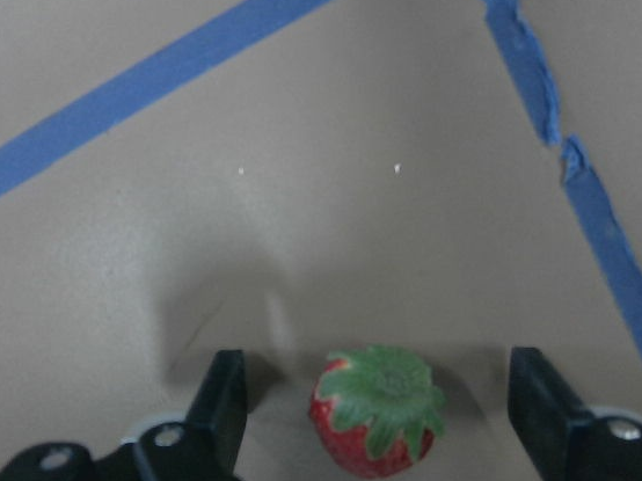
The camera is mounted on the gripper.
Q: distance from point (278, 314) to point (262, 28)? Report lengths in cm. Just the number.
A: 7.2
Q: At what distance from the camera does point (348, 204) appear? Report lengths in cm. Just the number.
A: 13.9
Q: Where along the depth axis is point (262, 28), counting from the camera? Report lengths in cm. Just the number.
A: 13.1
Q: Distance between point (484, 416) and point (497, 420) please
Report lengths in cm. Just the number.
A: 0.4
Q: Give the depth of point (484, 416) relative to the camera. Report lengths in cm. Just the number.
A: 15.1
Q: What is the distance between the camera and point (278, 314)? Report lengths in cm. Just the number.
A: 14.5
